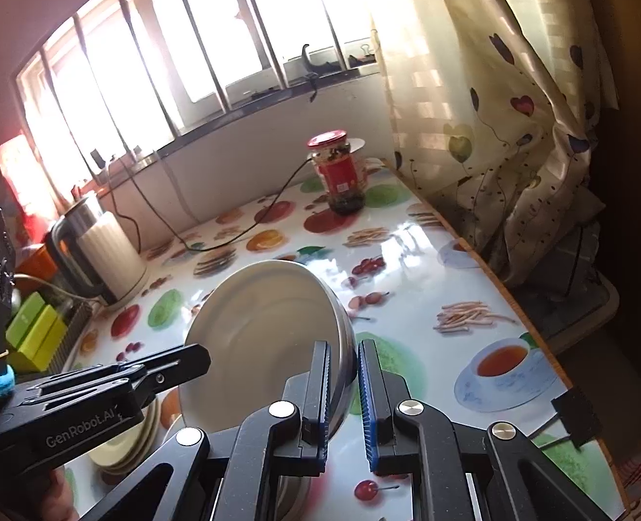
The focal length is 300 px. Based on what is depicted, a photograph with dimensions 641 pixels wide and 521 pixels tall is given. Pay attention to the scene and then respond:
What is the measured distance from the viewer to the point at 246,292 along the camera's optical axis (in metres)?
0.161

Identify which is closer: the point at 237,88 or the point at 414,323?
the point at 414,323

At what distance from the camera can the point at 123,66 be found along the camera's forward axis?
502 mm

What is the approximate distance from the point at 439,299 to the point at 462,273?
0.046 meters

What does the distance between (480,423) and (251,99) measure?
2.359 feet

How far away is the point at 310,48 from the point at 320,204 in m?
0.397

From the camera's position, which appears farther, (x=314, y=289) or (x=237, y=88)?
(x=237, y=88)

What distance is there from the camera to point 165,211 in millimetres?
703

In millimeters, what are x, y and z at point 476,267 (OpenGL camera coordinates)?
(179, -7, -315)

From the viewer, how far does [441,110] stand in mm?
452

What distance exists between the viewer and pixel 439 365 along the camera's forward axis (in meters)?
0.244

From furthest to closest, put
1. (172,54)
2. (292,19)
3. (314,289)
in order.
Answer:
(172,54), (292,19), (314,289)

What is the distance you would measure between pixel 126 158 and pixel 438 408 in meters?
0.816

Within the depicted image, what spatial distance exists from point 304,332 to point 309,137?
0.595 metres

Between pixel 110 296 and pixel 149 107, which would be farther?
pixel 149 107

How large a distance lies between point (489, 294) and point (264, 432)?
288 millimetres

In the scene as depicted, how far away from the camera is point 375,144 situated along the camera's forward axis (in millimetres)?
671

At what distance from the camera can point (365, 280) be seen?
367mm

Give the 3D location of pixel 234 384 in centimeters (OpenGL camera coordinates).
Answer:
(-5.0, -6.9, -15.6)

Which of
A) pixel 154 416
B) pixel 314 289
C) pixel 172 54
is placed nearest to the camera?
pixel 314 289

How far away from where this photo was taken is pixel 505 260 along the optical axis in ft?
1.647

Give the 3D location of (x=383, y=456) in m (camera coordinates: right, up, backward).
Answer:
(0.015, -0.048, -0.062)

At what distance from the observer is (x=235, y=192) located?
705 mm
